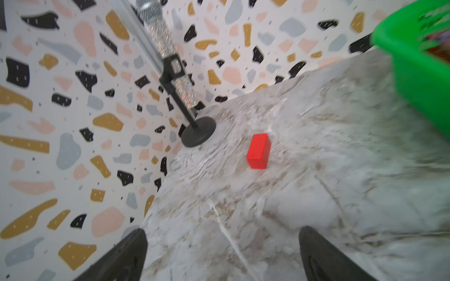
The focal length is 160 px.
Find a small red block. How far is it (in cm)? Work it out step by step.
Location: (260, 145)
Edge pixels: (255, 169), (262, 133)
Span in the image = sqrt((262 - 255)^2 + (169 - 133)^2) = 37 px
Physical span ≈ 6.2 cm
Distance from the camera = focal length * physical span / span in the image = 160 * 6.2 / 37 = 26.8 cm
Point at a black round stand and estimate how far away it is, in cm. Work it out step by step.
Location: (194, 137)
Edge pixels: (183, 144), (213, 119)
Span in the image = sqrt((213 - 183)^2 + (144 - 119)^2) = 39 px
Physical span ≈ 10.4 cm
Distance from the camera = focal length * physical span / span in the image = 160 * 10.4 / 39 = 42.7 cm
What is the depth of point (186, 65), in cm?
50.0
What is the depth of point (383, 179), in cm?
18.5
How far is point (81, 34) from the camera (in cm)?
34.3
